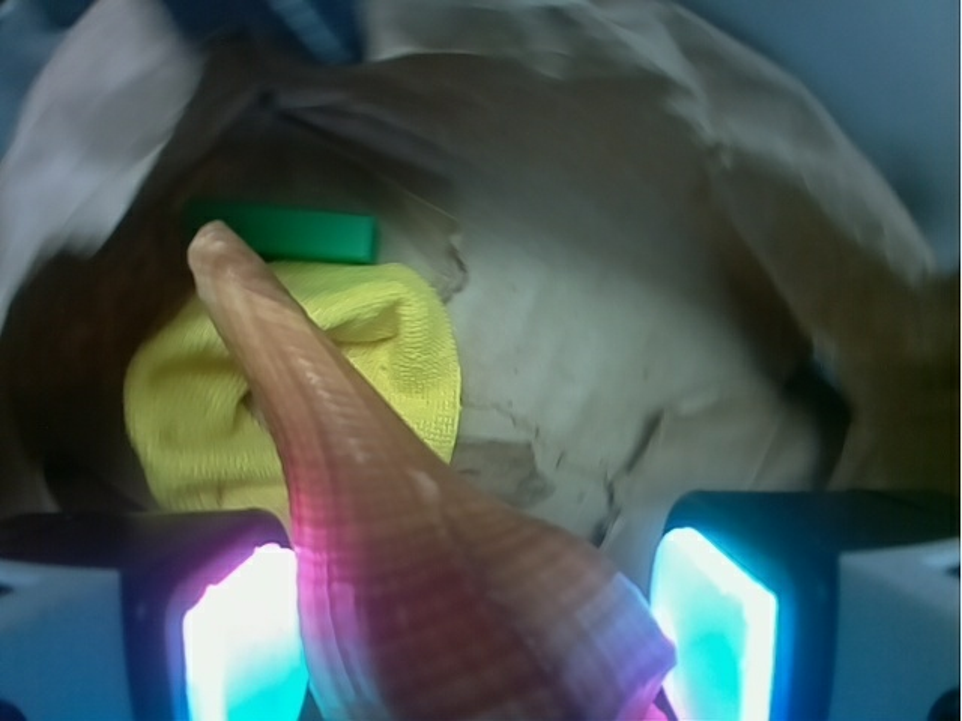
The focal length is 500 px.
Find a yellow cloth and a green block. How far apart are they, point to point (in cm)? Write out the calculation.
Yellow cloth: at (197, 406), depth ≈ 15.1 cm
Green block: at (287, 233), depth ≈ 16.2 cm
Offset across the image ≈ 6.1 cm
Depth offset = 16.2 − 15.1 = 1.1 cm
Total distance = √(offset across the image² + depth offset²) = √(6.1² + 1.1²) = 6.2 cm
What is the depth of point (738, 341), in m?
0.201
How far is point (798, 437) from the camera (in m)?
0.199
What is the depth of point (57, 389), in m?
0.173
